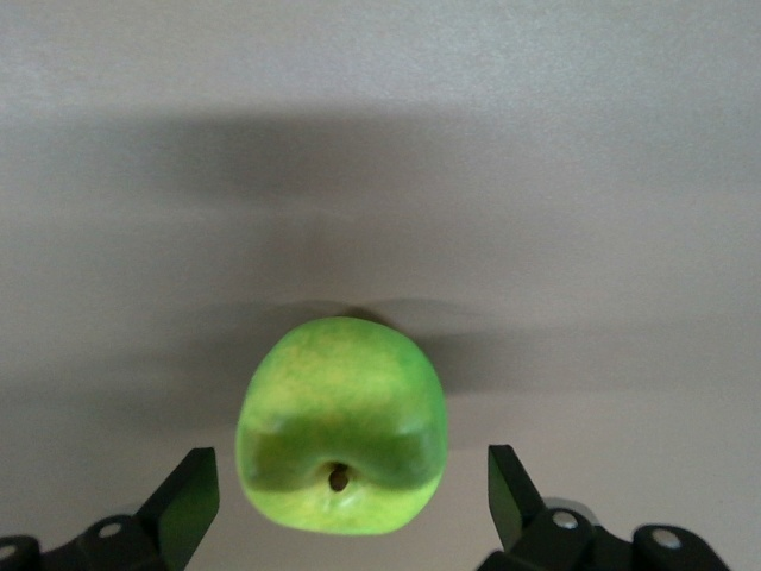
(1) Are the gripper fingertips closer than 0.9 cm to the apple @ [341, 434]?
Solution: No
